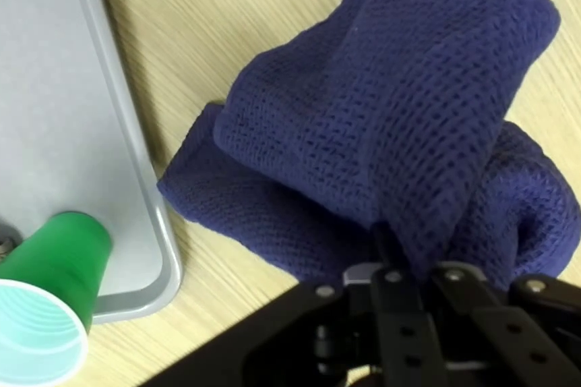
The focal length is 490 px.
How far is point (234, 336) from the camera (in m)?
0.102
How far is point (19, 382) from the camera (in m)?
0.340
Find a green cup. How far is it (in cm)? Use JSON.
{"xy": [13, 319], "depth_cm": 36.7}
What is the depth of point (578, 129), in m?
0.406
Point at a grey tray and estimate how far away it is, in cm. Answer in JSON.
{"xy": [4, 121], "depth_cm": 37.3}
